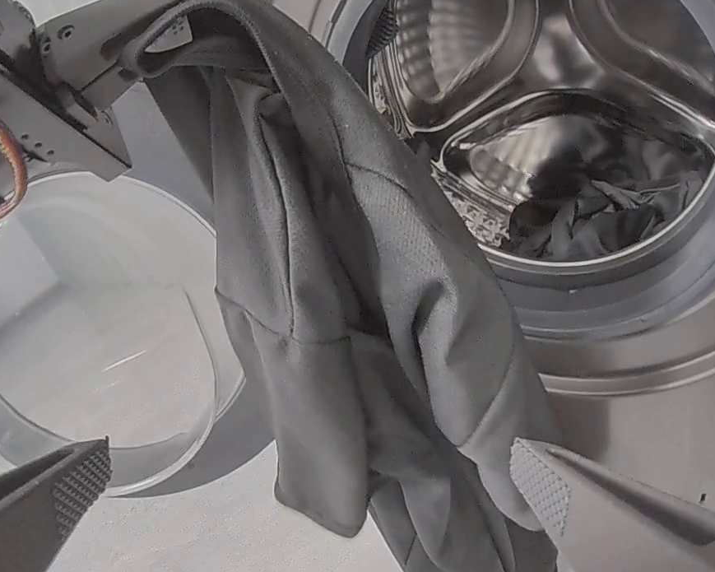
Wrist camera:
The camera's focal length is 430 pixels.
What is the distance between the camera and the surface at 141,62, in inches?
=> 5 inches
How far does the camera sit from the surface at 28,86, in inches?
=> 4 inches
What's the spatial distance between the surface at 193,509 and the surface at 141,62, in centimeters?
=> 83 centimeters
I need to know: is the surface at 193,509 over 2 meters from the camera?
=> No
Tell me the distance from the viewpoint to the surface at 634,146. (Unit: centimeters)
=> 53 centimeters
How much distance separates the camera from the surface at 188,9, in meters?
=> 0.12 meters
